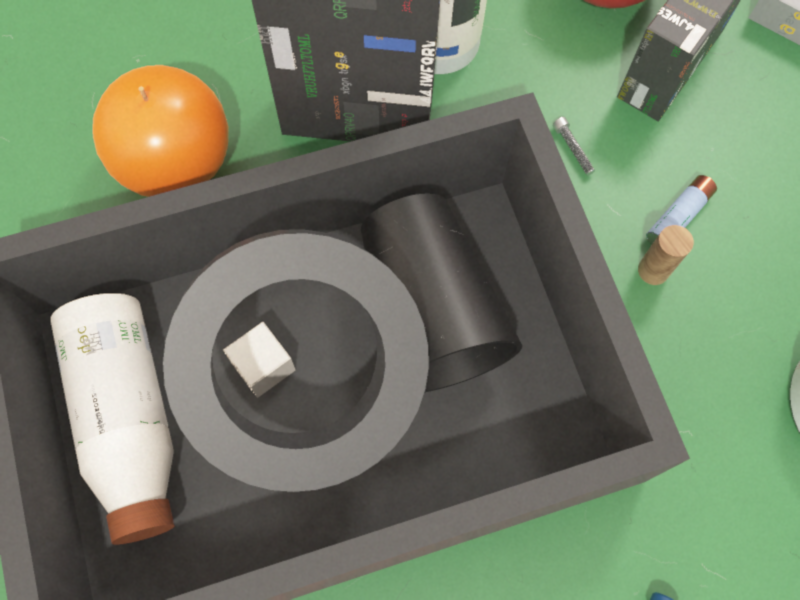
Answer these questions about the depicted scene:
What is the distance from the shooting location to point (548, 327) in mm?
488

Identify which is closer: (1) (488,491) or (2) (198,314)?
(2) (198,314)

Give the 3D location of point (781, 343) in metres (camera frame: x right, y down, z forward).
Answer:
(0.214, 0.024, 0.489)

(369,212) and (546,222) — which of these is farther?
(369,212)

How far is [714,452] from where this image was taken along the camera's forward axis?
0.47 metres

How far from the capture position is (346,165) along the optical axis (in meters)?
0.44

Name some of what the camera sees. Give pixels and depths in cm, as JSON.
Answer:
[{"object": "bottle", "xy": [116, 412], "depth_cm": 42.3}]

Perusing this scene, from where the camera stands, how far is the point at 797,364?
1.574 ft

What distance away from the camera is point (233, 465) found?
38.2 centimetres

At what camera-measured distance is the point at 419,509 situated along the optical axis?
0.45m

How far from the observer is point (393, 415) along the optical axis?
0.39m

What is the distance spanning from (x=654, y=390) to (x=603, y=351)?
34 millimetres

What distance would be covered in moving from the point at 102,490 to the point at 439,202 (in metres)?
0.22

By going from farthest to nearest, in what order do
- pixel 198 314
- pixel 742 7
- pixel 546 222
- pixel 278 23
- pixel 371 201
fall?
pixel 742 7 → pixel 371 201 → pixel 546 222 → pixel 278 23 → pixel 198 314

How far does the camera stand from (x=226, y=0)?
563 millimetres

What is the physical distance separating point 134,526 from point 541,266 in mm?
252

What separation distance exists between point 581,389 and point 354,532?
14.4cm

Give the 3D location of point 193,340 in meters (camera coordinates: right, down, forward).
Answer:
(-0.088, 0.017, 0.371)
